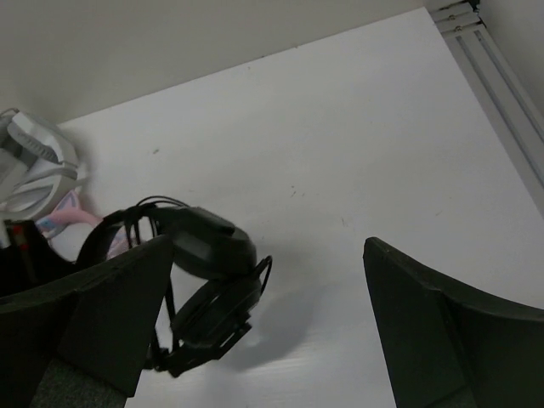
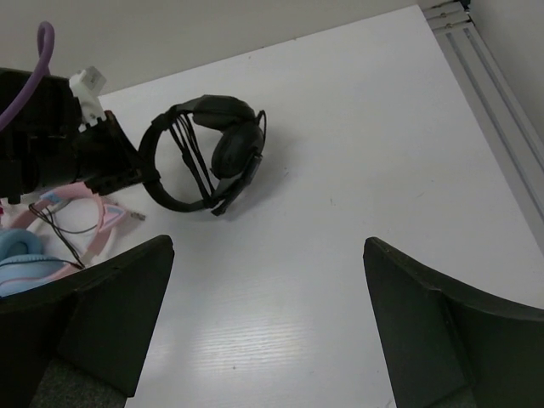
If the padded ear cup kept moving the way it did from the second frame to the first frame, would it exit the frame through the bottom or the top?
the bottom

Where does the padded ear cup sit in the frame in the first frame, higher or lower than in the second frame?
lower

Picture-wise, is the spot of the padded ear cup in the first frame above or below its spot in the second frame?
below

